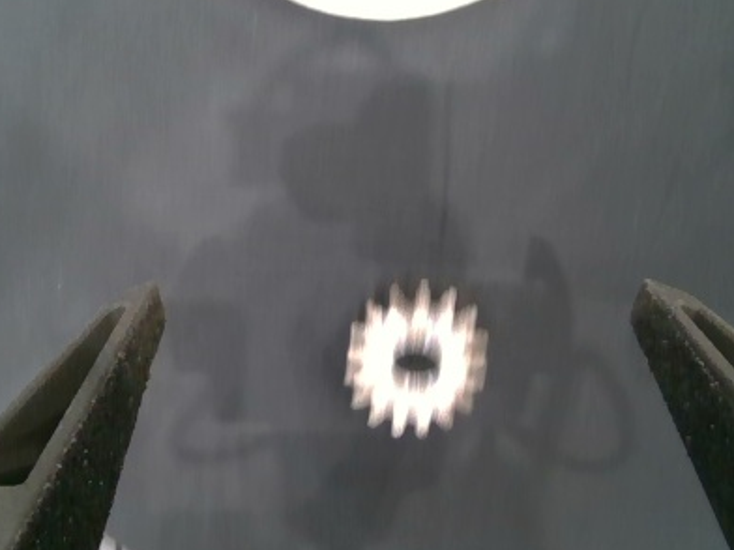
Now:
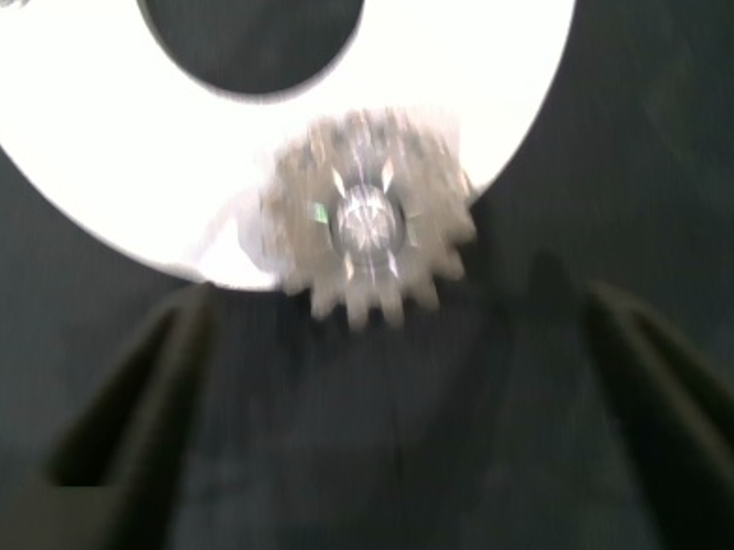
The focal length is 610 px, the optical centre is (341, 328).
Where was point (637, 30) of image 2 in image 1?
out of view
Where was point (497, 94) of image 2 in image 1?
out of view
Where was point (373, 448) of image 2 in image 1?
[420, 216]
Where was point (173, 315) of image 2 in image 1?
on the gripper
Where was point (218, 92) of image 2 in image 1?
out of view
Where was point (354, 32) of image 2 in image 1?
out of view
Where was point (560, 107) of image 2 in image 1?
out of view
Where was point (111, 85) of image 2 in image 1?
out of view
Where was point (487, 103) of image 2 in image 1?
out of view
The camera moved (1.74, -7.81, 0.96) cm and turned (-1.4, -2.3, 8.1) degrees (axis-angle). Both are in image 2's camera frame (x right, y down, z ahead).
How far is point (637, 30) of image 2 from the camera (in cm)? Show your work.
Match in image 1: out of view, so can't triangulate
Depth: about 13.5 cm
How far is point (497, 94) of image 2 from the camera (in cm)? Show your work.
Match in image 1: out of view, so can't triangulate
Depth: about 13.6 cm
